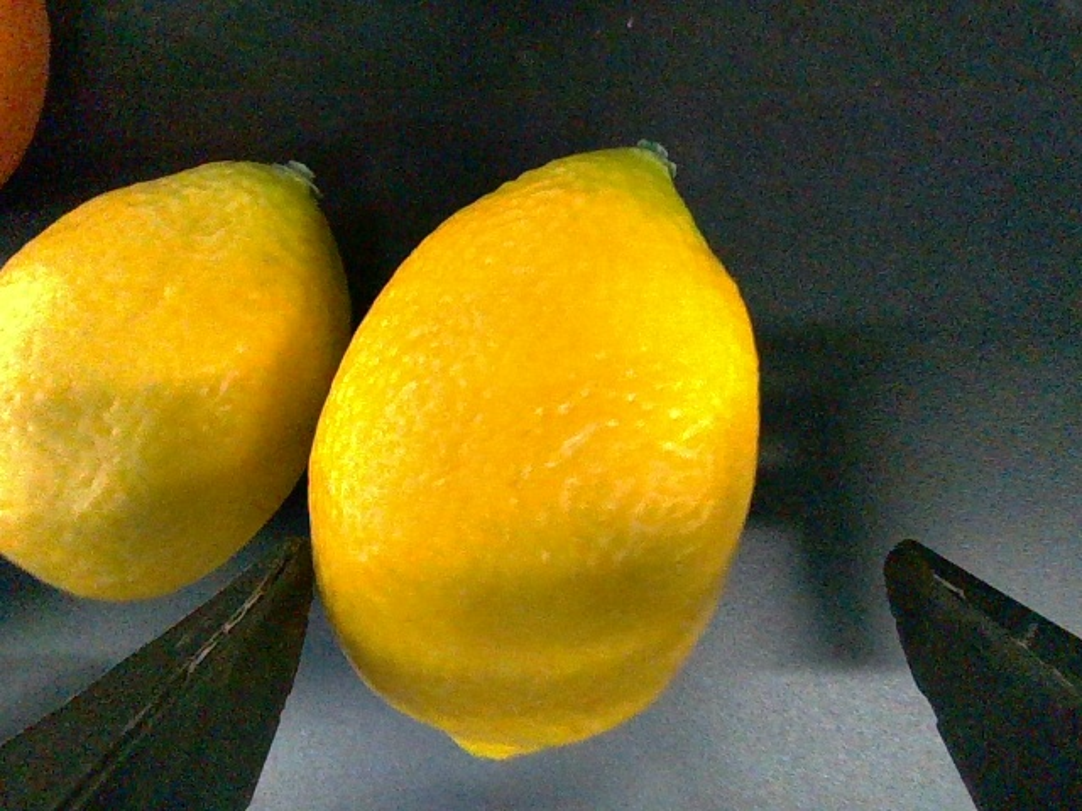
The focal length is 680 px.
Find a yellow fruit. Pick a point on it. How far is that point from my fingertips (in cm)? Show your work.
Where the fingertips would meet: pixel (594, 565), depth: about 10.0 cm
Yellow fruit: pixel (161, 374), depth: about 9.2 cm
Ahead = object depth - fingertip depth = 9.2 - 10.0 = -0.8 cm
Right of the fingertips: about -6.0 cm
Down from the fingertips: about -2.8 cm
Distance = sqrt(ahead^2 + right^2 + down^2) = sqrt((-0.8)^2 + (-6.0)^2 + (-2.8)^2) = 6.7 cm
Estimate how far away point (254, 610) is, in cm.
8.1
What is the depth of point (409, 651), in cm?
8.2
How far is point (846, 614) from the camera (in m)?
0.131
